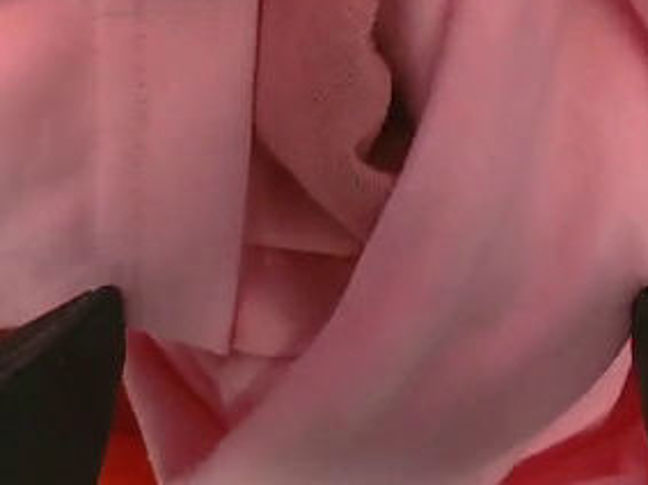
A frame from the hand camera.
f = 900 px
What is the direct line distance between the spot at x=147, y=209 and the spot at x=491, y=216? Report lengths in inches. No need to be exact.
Approximately 2 inches.
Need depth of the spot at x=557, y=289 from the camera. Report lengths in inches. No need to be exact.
Approximately 5 inches.
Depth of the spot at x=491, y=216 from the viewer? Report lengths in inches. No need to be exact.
Approximately 5 inches.
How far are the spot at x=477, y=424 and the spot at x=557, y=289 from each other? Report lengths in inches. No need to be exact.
Approximately 1 inch.
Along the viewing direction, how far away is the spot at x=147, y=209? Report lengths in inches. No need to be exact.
Approximately 5 inches.
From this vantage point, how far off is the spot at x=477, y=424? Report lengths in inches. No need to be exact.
Approximately 6 inches.
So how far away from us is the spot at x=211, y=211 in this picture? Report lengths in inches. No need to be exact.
Approximately 5 inches.
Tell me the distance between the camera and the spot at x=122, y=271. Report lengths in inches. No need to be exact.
Approximately 6 inches.
